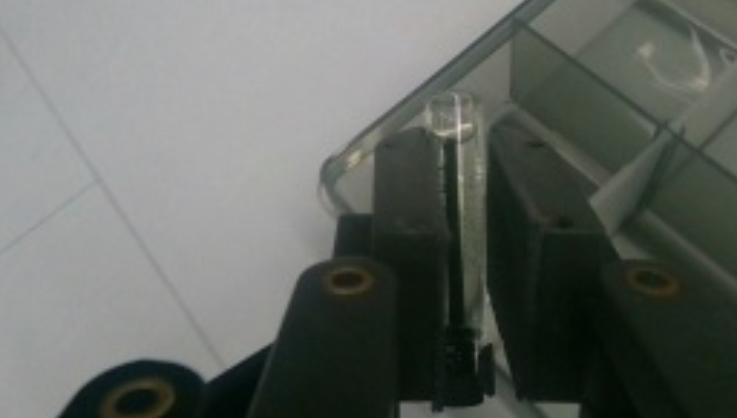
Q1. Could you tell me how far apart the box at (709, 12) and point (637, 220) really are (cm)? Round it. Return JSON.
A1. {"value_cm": 8}

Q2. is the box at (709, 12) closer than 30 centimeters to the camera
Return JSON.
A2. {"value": true}

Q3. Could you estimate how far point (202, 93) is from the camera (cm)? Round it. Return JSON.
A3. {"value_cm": 21}

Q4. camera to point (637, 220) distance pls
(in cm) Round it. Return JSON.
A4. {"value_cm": 17}

